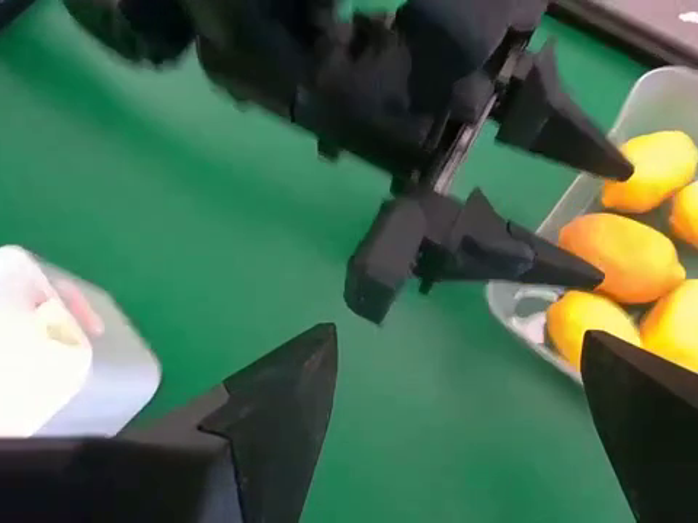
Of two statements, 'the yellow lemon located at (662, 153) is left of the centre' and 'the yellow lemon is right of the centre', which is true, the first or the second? The second.
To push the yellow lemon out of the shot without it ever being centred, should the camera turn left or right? Left.
